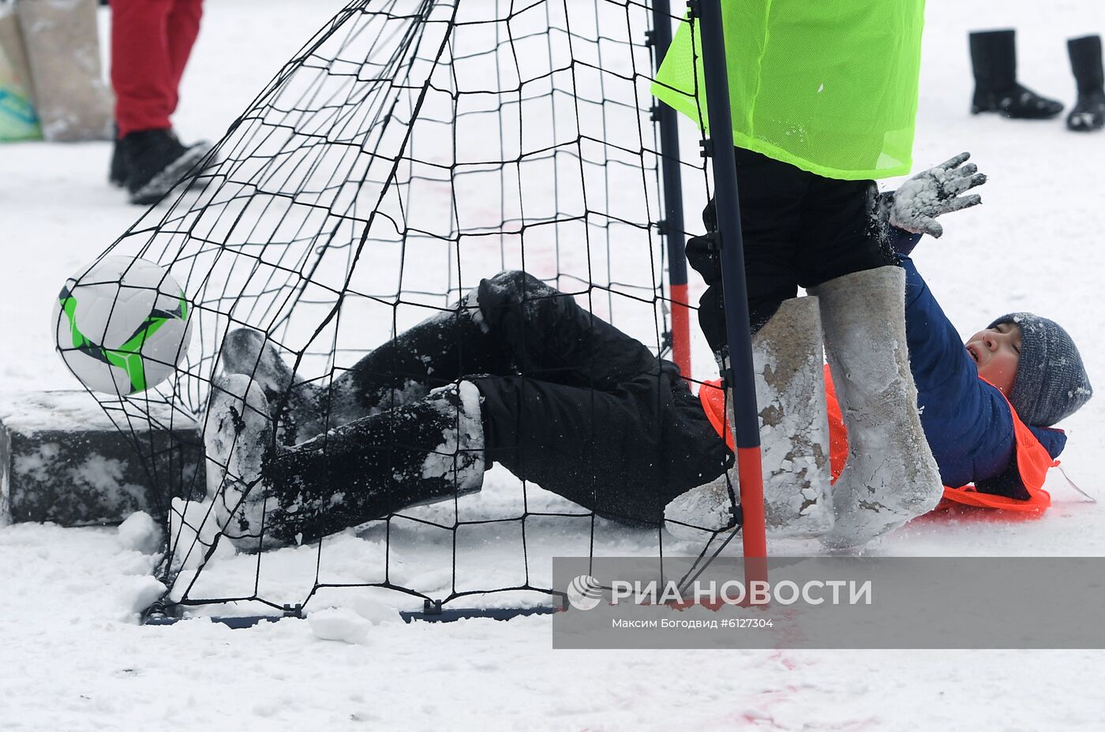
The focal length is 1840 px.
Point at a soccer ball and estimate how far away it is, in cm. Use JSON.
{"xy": [121, 325], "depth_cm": 288.3}
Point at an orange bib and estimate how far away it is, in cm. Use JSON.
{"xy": [964, 494], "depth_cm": 293.9}
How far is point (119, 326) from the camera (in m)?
2.882
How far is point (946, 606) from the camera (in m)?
2.560
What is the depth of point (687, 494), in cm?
271.1
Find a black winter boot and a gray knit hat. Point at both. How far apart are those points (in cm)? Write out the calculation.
Black winter boot: pixel (336, 464), depth ≈ 272.1 cm
Gray knit hat: pixel (1046, 371), depth ≈ 301.1 cm
Difference in the image plane ≈ 113.8 cm
Depth difference = 301.1 − 272.1 = 29.0 cm
Distance = √(difference in the image plane² + depth difference²) = √(113.8² + 29.0²) = 117.4 cm
